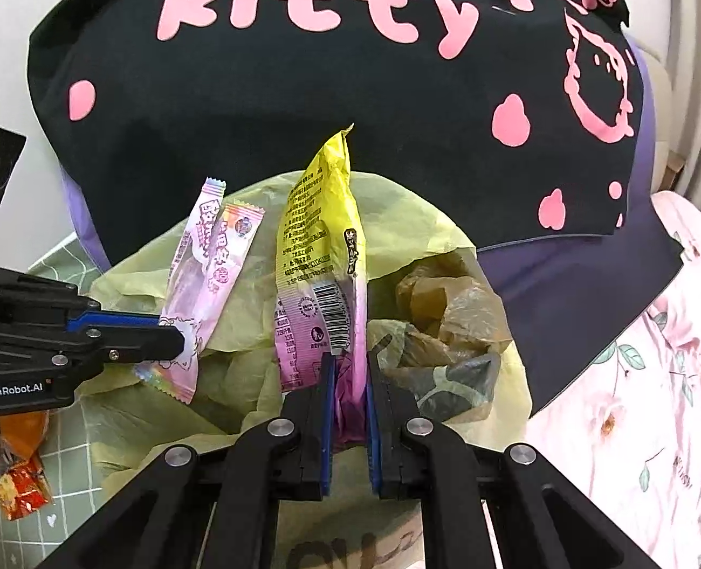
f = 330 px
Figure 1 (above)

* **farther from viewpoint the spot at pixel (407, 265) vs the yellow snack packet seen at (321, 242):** spot at pixel (407, 265)
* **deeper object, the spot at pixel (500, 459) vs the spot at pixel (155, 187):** spot at pixel (155, 187)
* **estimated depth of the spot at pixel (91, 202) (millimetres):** 214
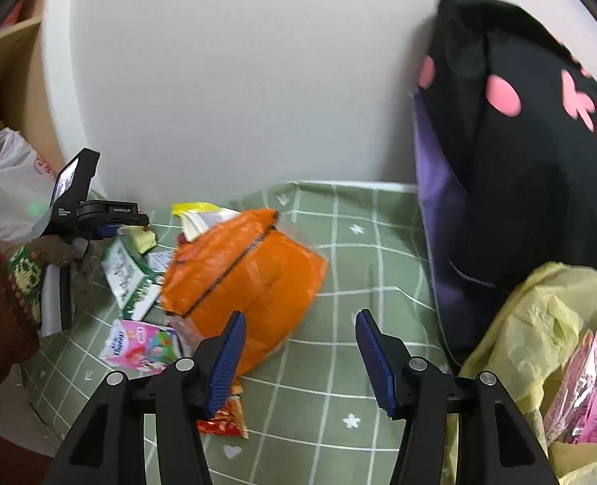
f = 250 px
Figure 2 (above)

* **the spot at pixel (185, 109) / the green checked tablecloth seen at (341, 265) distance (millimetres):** 286
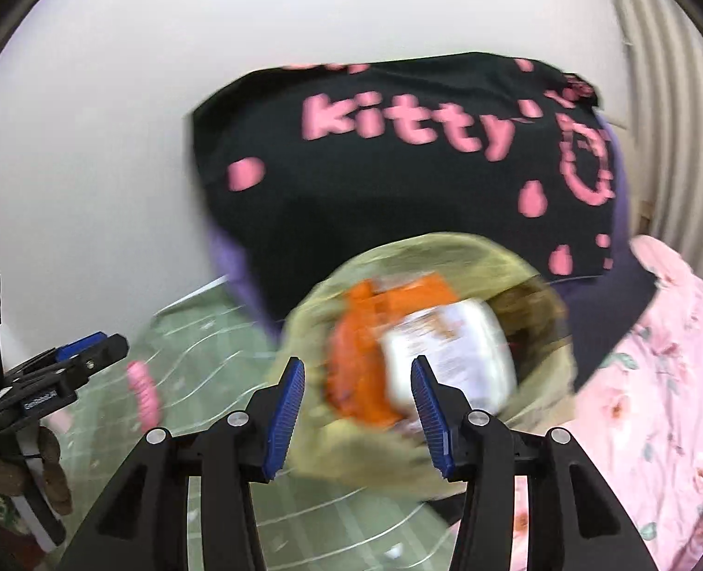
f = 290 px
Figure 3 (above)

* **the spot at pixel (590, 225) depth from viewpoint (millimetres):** 486
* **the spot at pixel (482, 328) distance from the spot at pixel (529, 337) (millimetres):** 45
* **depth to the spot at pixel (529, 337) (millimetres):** 192
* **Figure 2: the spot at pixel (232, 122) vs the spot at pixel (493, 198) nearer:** spot at pixel (493, 198)
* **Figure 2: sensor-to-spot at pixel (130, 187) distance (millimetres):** 385
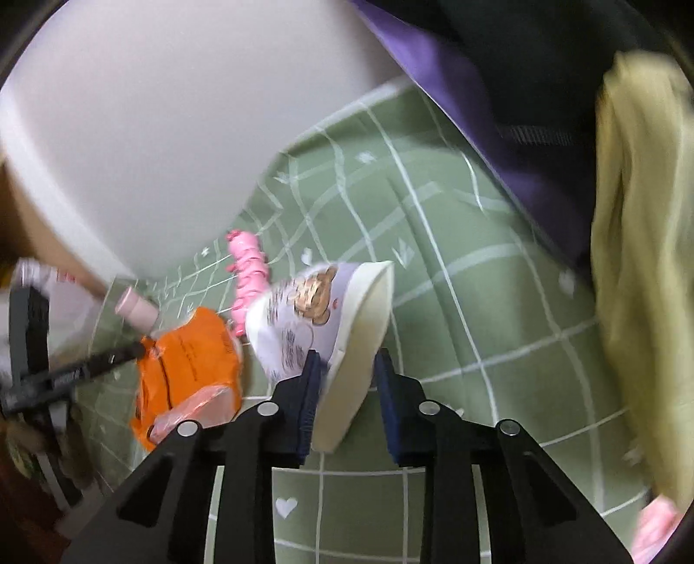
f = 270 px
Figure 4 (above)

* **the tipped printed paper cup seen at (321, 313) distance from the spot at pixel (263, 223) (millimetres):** 207
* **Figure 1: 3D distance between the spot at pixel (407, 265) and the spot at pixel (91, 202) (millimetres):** 259
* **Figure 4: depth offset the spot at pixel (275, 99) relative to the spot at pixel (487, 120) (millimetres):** 86
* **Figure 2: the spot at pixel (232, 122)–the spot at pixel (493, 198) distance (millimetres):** 303
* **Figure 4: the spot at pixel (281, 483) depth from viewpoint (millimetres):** 130
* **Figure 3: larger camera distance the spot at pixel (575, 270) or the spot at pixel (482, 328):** spot at pixel (575, 270)
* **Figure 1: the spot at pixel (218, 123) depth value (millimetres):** 205
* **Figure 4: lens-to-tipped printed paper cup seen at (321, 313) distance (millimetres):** 122
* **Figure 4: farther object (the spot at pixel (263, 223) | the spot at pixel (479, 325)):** spot at pixel (263, 223)
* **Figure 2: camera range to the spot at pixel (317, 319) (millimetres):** 241
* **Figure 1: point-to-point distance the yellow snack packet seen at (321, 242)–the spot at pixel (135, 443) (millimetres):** 142
